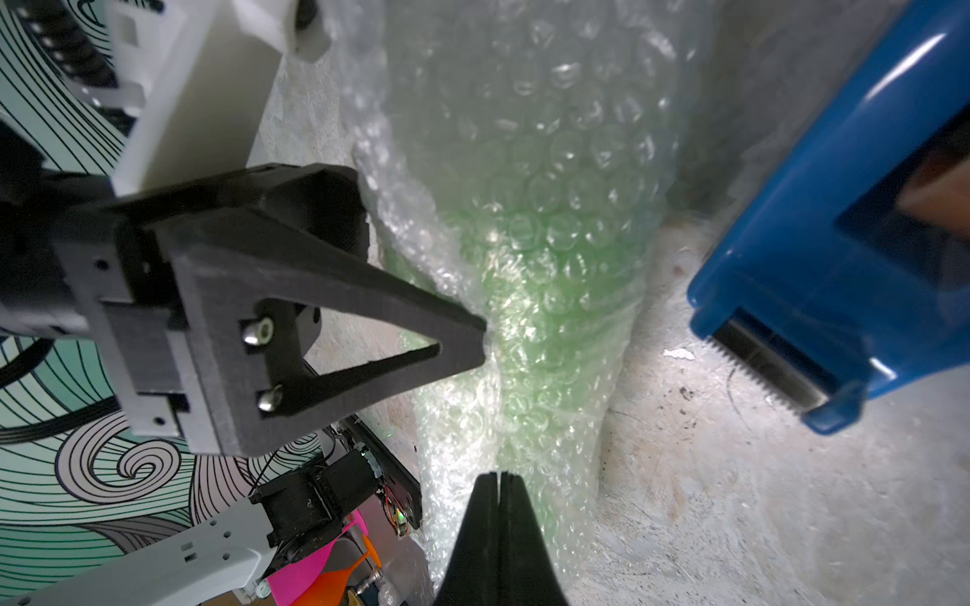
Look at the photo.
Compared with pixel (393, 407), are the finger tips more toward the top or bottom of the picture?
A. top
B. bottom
B

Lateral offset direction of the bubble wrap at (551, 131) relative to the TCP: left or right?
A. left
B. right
B

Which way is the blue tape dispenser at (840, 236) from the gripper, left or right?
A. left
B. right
B

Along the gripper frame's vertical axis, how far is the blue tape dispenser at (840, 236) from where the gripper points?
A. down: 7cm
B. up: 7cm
B

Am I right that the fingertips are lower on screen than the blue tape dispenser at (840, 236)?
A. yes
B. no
A

